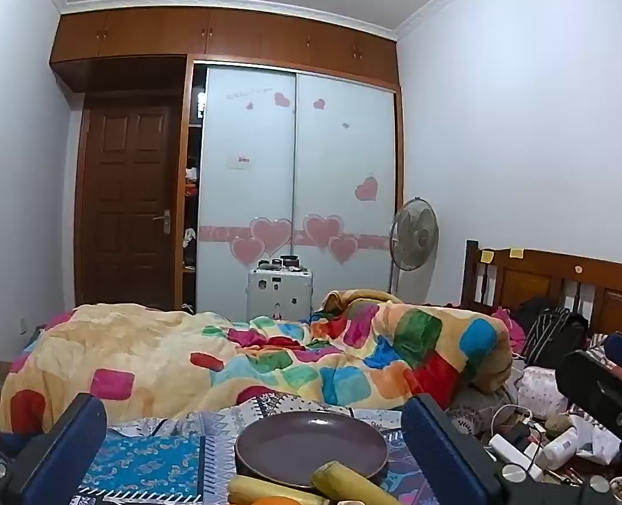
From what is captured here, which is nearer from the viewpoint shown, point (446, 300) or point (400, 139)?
point (446, 300)

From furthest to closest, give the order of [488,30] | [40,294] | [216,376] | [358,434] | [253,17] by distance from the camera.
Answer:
[253,17] > [40,294] > [488,30] > [216,376] > [358,434]

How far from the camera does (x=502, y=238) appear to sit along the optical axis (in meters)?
1.641

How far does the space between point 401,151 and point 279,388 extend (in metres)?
2.256

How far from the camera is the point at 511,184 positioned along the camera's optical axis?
61.76 inches

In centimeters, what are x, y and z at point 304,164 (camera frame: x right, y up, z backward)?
(-3.4, 59.3, -237.4)

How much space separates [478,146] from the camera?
5.888ft

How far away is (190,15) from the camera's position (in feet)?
6.657

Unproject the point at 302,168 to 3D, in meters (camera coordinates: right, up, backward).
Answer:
(-0.047, 0.564, -2.371)

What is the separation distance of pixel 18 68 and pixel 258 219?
1852 mm

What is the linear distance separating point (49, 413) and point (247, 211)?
1.851 m

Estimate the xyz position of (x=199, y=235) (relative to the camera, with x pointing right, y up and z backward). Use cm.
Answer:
(-70.5, 12.0, -220.8)

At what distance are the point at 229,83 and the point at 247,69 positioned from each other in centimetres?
17.2

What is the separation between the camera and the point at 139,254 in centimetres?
261.7

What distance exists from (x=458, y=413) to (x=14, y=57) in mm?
2561

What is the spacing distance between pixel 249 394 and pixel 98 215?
2.528 meters

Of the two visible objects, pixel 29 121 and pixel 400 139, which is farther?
pixel 400 139

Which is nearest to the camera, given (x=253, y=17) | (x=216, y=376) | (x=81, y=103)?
(x=216, y=376)

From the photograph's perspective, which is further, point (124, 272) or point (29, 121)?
point (124, 272)

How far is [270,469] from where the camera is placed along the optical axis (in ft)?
1.195

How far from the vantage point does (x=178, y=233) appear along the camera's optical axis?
6.905ft

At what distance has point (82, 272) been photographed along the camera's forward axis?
2482 mm

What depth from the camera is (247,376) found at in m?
0.681
